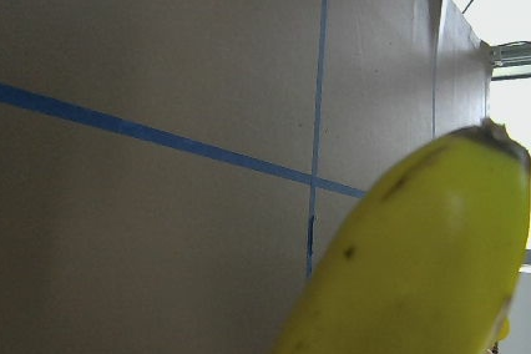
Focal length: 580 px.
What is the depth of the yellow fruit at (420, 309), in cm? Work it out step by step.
Physical size ≈ 4.7 cm
Endpoints: (323, 258), (489, 346)
Apparent size = √((489 − 323)² + (346 − 258)²) = 188 px
Distance = focal length × physical size ÷ apparent size = 580 × 4.7 ÷ 188 = 14.5 cm
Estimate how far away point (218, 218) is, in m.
0.46
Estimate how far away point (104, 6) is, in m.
0.37
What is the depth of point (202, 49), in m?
0.45
